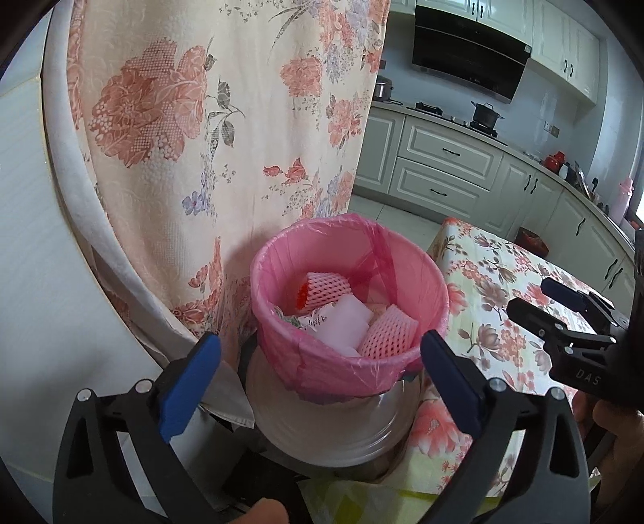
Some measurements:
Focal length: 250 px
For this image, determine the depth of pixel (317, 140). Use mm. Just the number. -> 374
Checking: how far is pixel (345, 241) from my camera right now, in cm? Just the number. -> 38.1
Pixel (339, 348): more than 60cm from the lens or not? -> no
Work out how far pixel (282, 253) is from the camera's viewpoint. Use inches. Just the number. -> 13.4
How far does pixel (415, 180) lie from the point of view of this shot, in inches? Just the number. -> 64.7
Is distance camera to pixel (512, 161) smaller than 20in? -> no
